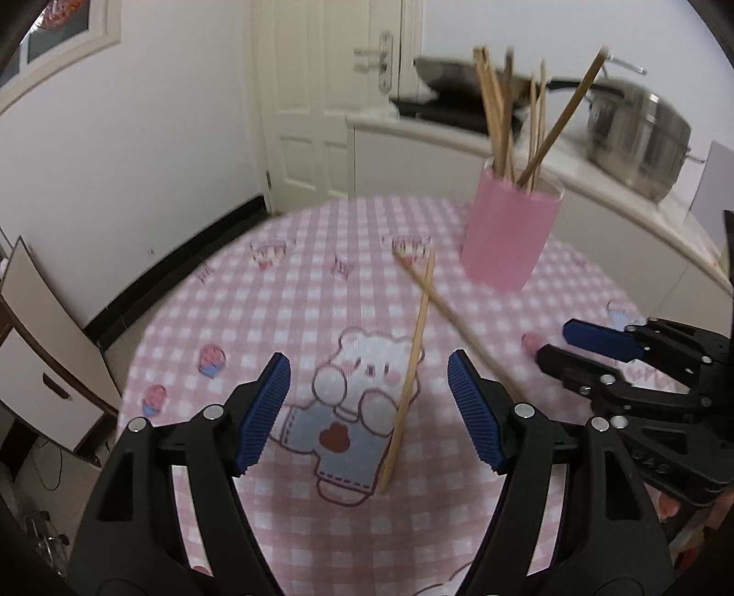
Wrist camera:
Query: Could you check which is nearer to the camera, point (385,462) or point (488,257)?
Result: point (385,462)
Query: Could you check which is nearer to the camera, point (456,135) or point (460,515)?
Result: point (460,515)
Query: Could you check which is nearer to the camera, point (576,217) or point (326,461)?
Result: point (326,461)
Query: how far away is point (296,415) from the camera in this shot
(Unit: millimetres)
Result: 176
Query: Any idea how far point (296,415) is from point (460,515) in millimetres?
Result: 129
